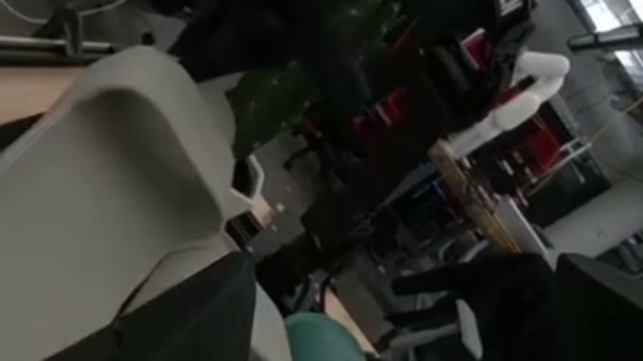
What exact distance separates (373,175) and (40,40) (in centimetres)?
41.1

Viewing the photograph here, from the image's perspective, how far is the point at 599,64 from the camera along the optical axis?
4886mm

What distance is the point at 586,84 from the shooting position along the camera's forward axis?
4.925m

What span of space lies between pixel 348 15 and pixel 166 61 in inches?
7.99

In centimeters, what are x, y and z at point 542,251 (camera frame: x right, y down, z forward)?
(95.2, 30.7, 242.8)

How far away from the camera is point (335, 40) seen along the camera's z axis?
13.50 inches

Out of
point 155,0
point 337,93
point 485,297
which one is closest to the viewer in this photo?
point 337,93

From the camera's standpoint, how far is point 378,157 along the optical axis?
2.098 feet

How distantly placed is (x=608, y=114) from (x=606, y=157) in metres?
0.375

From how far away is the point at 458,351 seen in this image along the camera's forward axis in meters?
2.089

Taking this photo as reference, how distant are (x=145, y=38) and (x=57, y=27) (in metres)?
2.352

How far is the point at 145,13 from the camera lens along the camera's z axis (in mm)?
2872

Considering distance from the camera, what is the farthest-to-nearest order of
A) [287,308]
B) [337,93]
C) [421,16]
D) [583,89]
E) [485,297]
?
[583,89] → [485,297] → [287,308] → [421,16] → [337,93]

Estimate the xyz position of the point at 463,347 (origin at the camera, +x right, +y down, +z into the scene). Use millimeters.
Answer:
(517, 606, 2054)

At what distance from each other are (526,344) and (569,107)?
338.2 centimetres

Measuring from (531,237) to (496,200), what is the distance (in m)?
0.236

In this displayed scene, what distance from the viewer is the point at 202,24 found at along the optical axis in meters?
0.381

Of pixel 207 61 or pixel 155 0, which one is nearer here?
pixel 207 61

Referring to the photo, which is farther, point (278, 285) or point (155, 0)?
point (155, 0)

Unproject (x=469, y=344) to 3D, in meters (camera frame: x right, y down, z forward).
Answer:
(0.528, 0.584, 2.020)

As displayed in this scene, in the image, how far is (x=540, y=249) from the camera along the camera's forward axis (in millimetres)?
2431

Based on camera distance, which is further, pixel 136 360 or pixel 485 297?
pixel 485 297

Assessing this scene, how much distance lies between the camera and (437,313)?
7.667 feet
